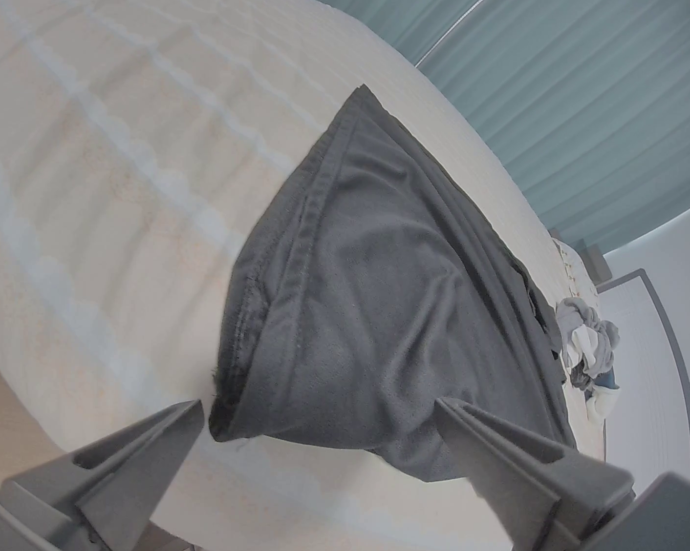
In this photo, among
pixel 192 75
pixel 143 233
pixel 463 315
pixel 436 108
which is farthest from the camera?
pixel 436 108

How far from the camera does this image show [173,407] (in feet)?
0.234

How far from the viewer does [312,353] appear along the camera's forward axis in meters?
0.122

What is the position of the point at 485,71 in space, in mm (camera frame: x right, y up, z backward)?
(800, 1113, -1081)

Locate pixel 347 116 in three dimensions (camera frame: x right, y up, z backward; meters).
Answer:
(0.005, 0.173, -0.250)

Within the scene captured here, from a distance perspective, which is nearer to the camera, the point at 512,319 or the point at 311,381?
the point at 311,381

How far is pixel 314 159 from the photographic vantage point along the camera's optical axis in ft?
0.600

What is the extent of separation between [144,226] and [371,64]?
1.968 feet

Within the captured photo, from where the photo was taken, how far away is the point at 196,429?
0.255ft

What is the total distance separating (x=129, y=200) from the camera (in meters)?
0.096

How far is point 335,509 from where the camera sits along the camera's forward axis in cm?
9.6

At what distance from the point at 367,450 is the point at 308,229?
0.424 ft

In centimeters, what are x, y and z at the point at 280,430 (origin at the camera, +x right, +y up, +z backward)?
(-2.7, -6.8, -9.7)

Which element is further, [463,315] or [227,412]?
[463,315]

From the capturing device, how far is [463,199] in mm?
346

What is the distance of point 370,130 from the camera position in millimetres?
261

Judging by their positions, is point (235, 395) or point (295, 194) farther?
point (295, 194)

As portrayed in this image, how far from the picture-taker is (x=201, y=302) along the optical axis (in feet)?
0.333

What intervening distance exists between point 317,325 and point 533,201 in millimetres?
1834

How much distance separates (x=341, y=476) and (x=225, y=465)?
0.188 ft

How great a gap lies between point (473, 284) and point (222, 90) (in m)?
0.299

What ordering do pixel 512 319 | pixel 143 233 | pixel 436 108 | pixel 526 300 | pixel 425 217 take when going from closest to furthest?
pixel 143 233 < pixel 425 217 < pixel 512 319 < pixel 526 300 < pixel 436 108

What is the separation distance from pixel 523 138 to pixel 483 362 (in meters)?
1.609
